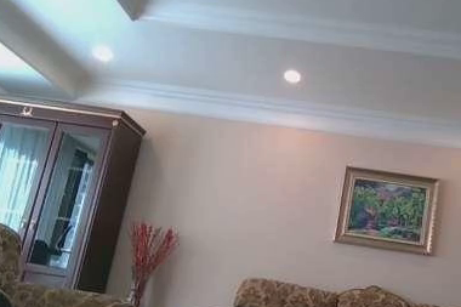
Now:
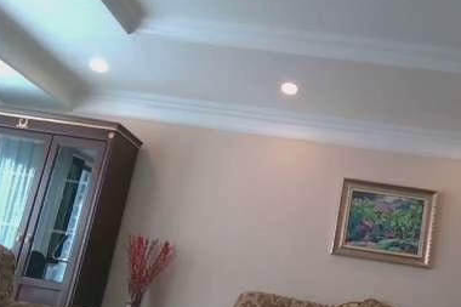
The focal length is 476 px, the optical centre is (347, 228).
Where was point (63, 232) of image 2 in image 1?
[67, 220]
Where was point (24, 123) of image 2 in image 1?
[28, 111]
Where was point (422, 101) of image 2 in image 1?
[424, 88]
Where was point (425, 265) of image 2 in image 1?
[427, 252]
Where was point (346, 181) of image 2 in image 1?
[348, 169]
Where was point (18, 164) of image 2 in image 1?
[22, 152]
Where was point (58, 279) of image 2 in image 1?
[63, 266]
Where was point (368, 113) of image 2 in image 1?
[370, 101]
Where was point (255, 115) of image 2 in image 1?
[258, 104]
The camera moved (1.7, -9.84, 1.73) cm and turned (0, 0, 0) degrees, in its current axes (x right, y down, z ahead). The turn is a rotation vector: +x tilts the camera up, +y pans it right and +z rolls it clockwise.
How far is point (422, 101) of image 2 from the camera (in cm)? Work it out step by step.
In image 1: (424, 88)
Lens distortion: small
Without the rotation = (424, 88) rotated by (0, 0, 0) degrees = (424, 88)
Parallax in y = 88 - 101 = -13 px
Pixels from centre = 88 - 228 = -140 px
Depth = (focal length * move down - pixels from centre * move ahead) / parallax = (476 * (-9.84) - (-140) * 1.73) / (-13) = (-4683.84 - (-242.2)) / (-13) = -4441.64 / (-13) = 341.7 cm
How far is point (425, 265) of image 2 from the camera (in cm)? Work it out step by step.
In image 1: (427, 252)
Lens distortion: small
Without the rotation = (427, 252) rotated by (0, 0, 0) degrees = (427, 252)
Parallax in y = 252 - 265 = -13 px
Pixels from centre = 252 - 228 = 24 px
Depth = (focal length * move down - pixels from centre * move ahead) / parallax = (476 * (-9.84) - 24 * 1.73) / (-13) = (-4683.84 - 41.52) / (-13) = -4725.36 / (-13) = 363.5 cm
